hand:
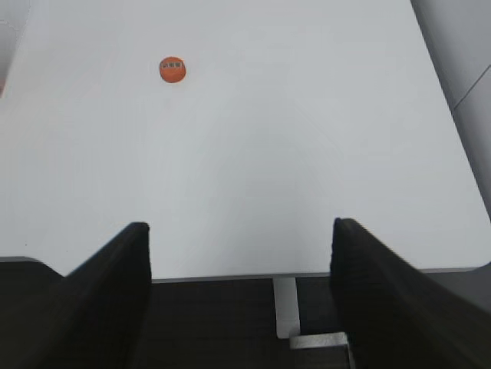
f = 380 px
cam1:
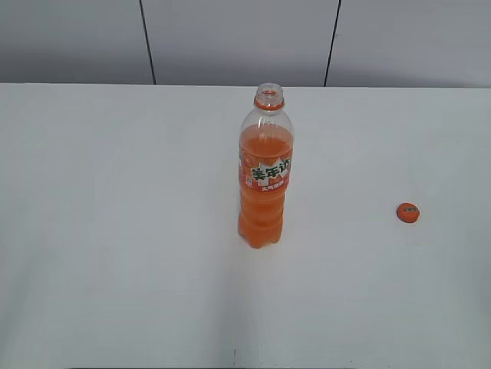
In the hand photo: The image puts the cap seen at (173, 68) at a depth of 44 centimeters.
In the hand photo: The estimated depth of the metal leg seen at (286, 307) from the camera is 98 centimeters.
